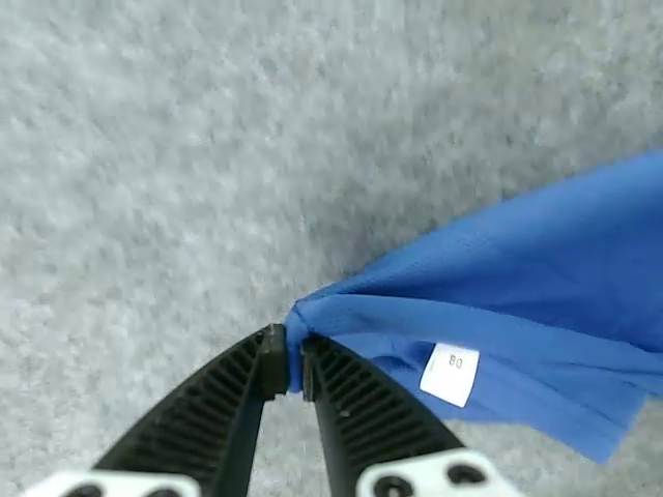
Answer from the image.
depth to the white tag near <450, 374>: 6.3 inches
the blue shirt near <518, 280> camera distance: 5.8 inches
nearer the camera, point <474, 29> or point <248, 327>: point <474, 29>
range offset point <414, 382> behind point <210, 117>: 1.2 inches
